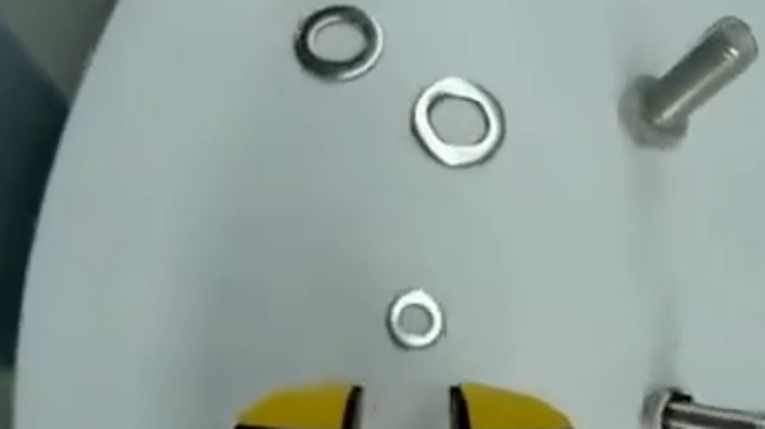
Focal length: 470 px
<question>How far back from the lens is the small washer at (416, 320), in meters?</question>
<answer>0.150 m</answer>
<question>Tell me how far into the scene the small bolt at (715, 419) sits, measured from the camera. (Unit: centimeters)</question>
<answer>10.6 cm</answer>
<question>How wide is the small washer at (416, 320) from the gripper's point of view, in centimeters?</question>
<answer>1.9 cm</answer>
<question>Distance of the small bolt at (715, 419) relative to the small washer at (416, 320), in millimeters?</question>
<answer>107 mm</answer>
